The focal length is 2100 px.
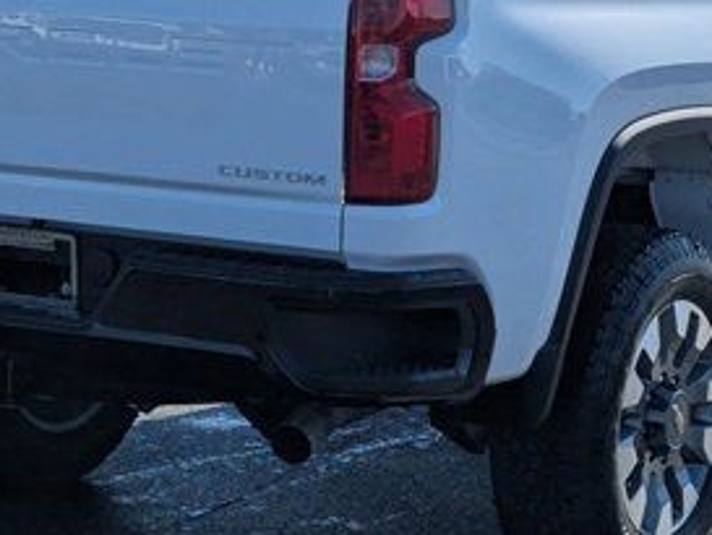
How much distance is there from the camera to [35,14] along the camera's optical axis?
4463 mm

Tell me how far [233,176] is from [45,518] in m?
1.80

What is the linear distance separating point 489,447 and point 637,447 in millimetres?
367

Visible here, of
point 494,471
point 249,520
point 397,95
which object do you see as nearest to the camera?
point 397,95

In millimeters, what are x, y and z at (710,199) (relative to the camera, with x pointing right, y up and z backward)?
(917, 175, -5412)

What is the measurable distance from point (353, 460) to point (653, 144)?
5.87ft

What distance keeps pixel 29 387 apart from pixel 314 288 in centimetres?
98

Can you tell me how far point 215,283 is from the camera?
4260 mm

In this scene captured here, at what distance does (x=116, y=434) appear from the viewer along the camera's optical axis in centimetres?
601

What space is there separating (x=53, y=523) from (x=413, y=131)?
2.04 m

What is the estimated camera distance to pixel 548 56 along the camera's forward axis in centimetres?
441

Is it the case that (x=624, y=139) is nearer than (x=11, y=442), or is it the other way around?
(x=624, y=139)

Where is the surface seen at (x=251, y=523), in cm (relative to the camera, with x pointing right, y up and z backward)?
(-28, -69, -575)

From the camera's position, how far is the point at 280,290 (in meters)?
4.18

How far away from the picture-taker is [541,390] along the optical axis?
4.60 m

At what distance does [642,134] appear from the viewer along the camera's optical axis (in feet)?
15.5

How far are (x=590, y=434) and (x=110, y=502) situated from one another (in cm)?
170

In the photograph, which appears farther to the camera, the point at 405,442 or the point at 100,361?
the point at 405,442

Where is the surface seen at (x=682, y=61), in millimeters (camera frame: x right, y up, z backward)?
(751, 474, -4814)

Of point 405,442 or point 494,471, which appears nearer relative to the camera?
point 494,471

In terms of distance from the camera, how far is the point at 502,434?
189 inches

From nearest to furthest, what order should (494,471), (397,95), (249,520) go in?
1. (397,95)
2. (494,471)
3. (249,520)

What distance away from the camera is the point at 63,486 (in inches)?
237
